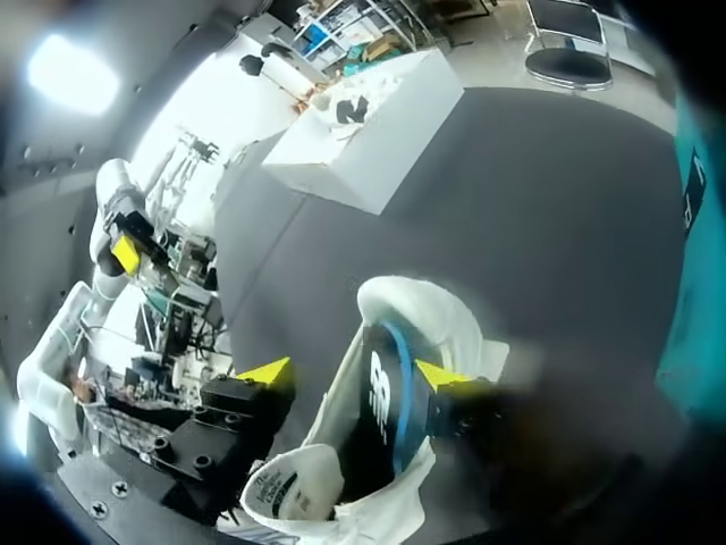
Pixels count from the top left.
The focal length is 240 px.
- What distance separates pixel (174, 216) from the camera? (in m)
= 2.742
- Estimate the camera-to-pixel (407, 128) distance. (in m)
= 0.272
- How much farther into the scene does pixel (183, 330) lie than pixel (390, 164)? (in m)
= 2.091
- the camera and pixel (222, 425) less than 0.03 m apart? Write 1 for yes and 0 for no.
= 0
